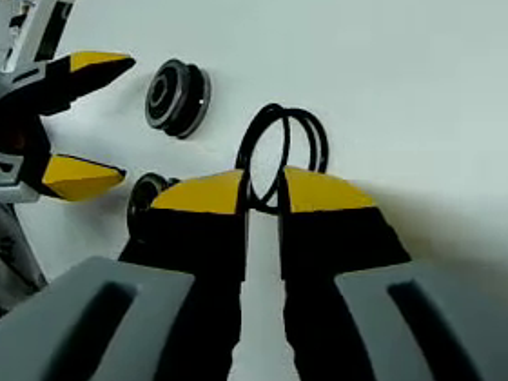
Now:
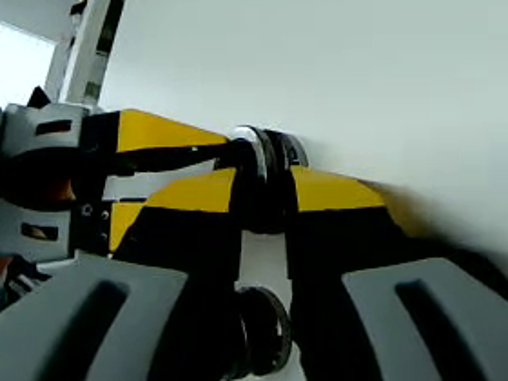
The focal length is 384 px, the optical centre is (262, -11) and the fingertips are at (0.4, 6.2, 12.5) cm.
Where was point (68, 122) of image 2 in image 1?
[36, 70]
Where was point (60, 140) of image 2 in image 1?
[33, 79]
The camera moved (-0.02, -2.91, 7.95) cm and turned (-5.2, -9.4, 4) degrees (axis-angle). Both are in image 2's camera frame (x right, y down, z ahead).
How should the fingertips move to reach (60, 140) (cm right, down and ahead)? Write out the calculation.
Match in image 1: (33, 79)
Lens distortion: too large to triangulate
Depth by eye ≈ 15.0 cm
Right of the camera ≈ -9.3 cm
Down from the camera ≈ 7.0 cm
Offset = (right, down, depth) - fingertips = (-9.3, 7.0, 15.0) - (0.4, 6.2, 12.5) = (-9.7, 0.8, 2.5) cm
If I closed now, would that point be between the fingertips? no
